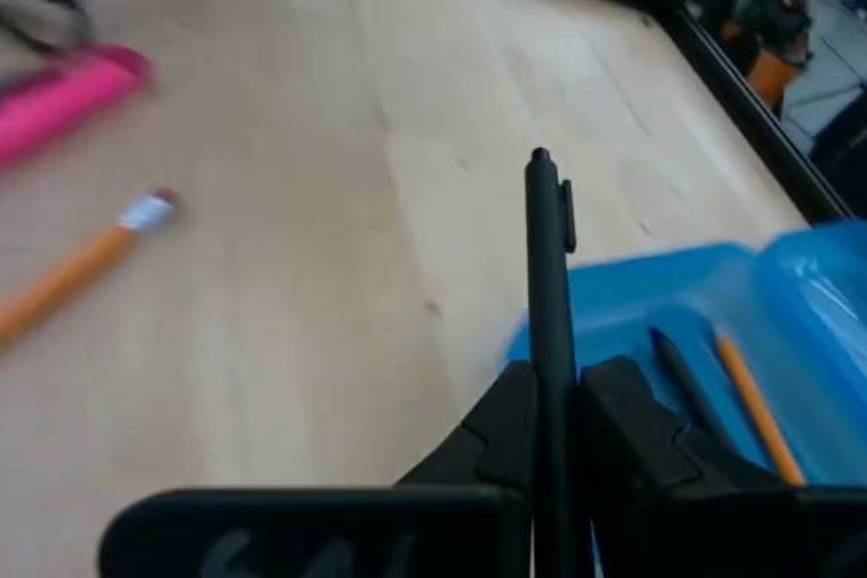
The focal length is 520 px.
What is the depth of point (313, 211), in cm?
19.2
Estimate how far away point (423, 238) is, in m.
0.206
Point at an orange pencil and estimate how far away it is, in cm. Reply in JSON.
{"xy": [100, 254], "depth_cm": 15.0}
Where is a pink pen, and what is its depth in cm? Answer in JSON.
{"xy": [50, 103], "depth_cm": 16.2}
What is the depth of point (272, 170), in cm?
19.4
